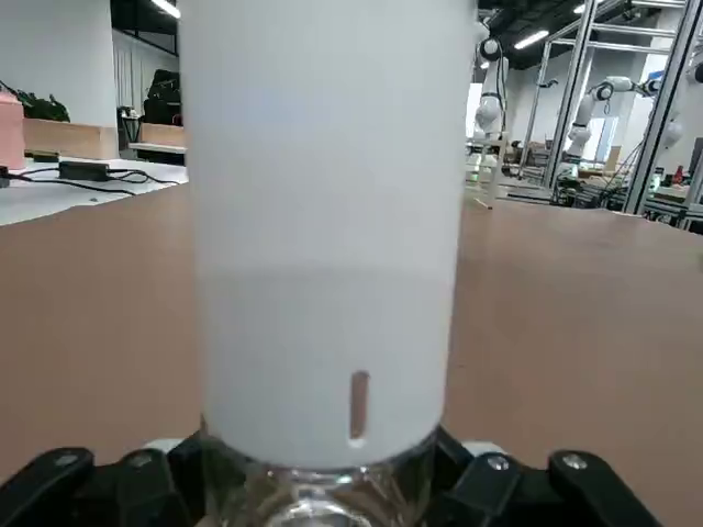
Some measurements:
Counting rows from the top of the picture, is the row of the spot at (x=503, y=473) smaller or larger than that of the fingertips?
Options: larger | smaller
larger
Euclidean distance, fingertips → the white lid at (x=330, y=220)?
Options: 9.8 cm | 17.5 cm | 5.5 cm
9.8 cm
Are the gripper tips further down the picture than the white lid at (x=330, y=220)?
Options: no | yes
yes
